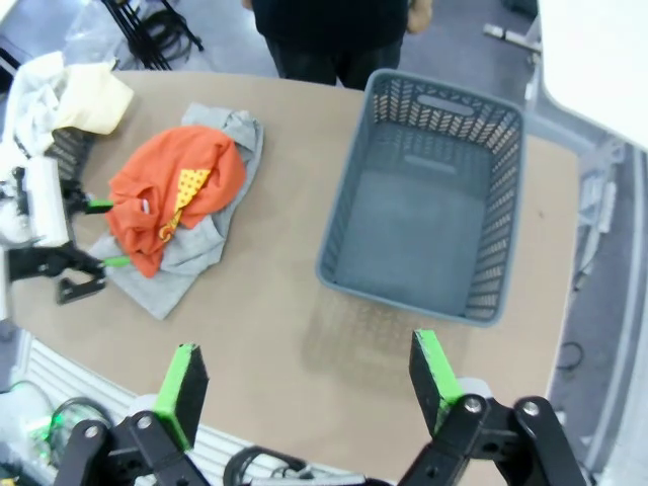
* **the spot at (41,37) camera range:** 74.4 inches
* **the spot at (588,125) rearward offset from the spot at (208,454):** 31.1 inches
* **measured depth of the spot at (55,396):** 26.5 inches
* **the spot at (98,362) range from camera:** 21.4 inches
